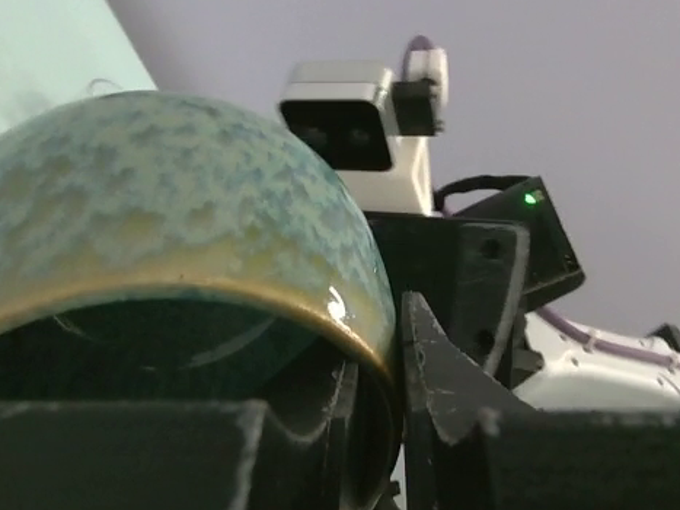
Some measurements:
Relative to the camera, the spot at pixel (248, 344) sits at a depth of 172 millimeters.
The spot at pixel (605, 214) is more remote from the camera than the spot at pixel (484, 296) by 549 millimeters.
The distance from the camera to the spot at pixel (456, 356) comes out to 98 millimeters.
The spot at pixel (605, 214) and the spot at pixel (88, 13) are 692 millimeters apart.
From the viewpoint of this photo, the spot at pixel (289, 45) is 739 millimeters away.
